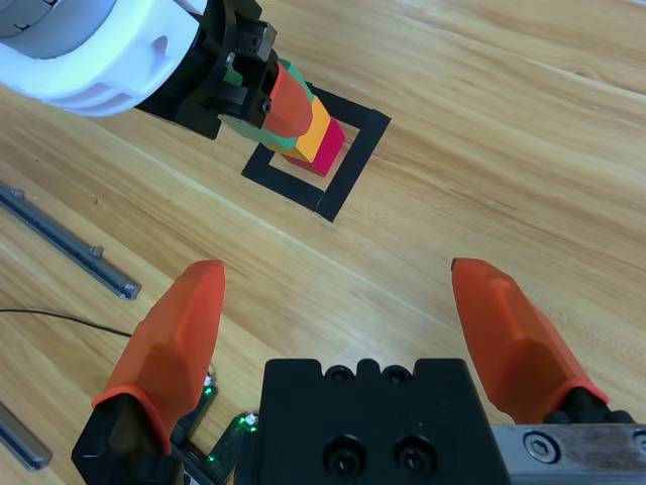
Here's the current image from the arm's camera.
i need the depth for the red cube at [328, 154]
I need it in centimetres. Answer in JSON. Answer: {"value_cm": 32.8}
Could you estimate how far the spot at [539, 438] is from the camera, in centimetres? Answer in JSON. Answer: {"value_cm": 7.3}
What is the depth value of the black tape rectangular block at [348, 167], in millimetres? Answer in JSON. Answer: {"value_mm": 343}
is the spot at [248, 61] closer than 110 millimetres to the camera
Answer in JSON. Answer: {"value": false}
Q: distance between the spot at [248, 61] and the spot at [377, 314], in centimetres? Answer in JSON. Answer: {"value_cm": 21.0}
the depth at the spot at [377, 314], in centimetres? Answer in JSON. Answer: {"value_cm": 32.0}
